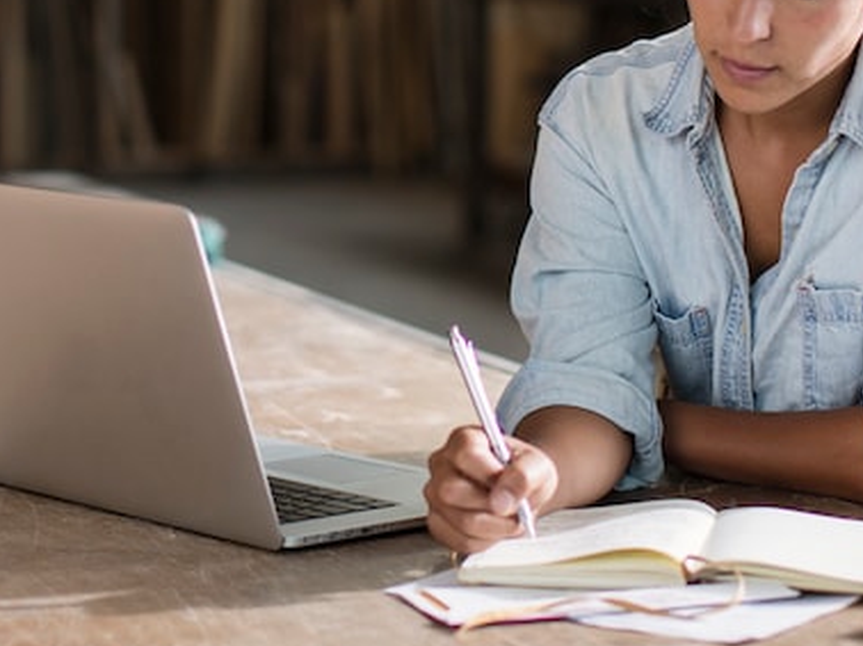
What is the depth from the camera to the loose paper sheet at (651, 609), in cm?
170.5
